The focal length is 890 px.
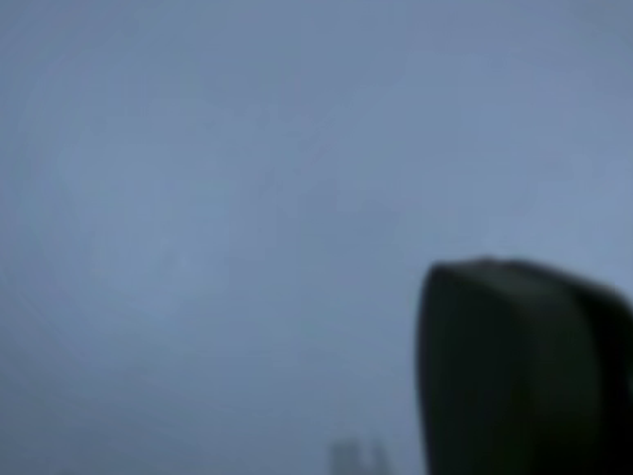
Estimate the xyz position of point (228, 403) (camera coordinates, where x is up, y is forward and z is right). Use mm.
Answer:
(-45, 234, -24)

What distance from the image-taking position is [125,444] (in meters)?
0.245

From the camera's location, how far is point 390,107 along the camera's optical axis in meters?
0.241

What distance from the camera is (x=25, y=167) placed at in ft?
0.977

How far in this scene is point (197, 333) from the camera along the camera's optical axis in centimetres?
24.6

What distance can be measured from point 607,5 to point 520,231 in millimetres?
56

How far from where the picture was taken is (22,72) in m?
0.313

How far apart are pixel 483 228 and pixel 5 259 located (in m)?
0.160

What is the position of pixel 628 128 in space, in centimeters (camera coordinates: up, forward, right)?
(2.3, 21.0, 6.8)

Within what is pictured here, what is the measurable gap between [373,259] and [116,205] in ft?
0.297

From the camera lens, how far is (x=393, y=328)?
0.219 metres

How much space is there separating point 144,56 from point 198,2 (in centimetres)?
2.4

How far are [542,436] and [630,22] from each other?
162 millimetres

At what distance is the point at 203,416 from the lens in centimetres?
23.6

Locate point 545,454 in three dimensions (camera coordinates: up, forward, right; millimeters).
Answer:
(-19, 79, 20)

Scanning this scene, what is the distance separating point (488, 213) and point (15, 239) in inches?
6.20

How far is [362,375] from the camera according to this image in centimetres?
21.8

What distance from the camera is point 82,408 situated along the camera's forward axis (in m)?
0.256
